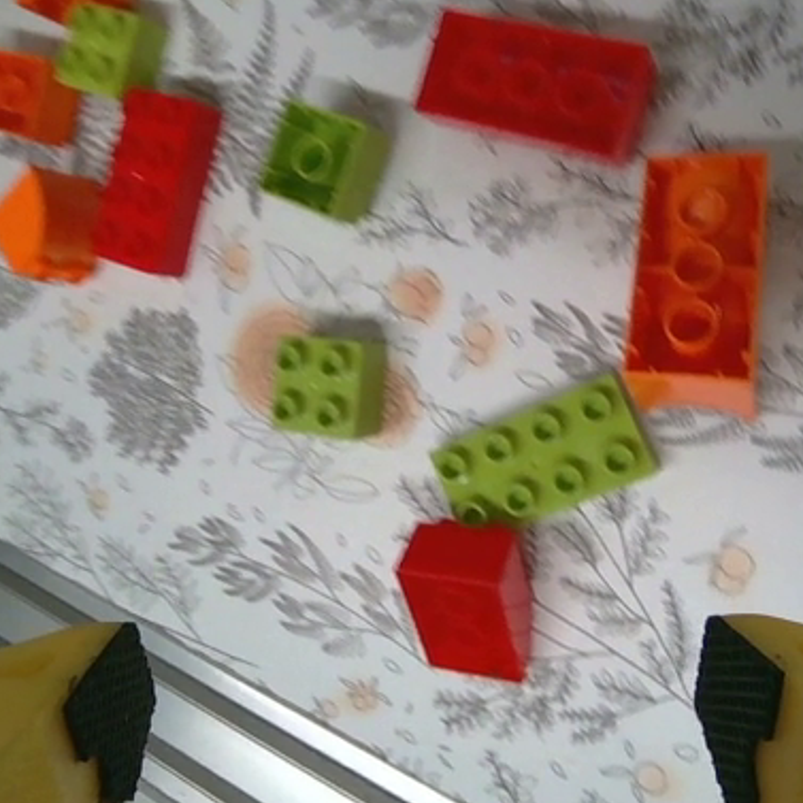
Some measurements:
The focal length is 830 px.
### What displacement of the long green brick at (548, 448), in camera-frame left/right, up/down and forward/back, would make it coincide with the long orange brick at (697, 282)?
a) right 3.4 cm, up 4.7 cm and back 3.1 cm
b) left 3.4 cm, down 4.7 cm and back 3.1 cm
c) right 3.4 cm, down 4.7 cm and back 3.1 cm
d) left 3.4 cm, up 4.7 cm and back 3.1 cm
a) right 3.4 cm, up 4.7 cm and back 3.1 cm

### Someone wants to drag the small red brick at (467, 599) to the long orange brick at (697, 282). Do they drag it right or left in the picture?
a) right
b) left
a) right

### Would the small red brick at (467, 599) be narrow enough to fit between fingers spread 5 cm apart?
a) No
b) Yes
b) Yes

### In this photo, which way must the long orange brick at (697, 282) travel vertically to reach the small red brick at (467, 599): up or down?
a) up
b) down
b) down

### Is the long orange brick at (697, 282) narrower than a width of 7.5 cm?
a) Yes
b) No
a) Yes

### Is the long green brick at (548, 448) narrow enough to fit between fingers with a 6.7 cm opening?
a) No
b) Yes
b) Yes

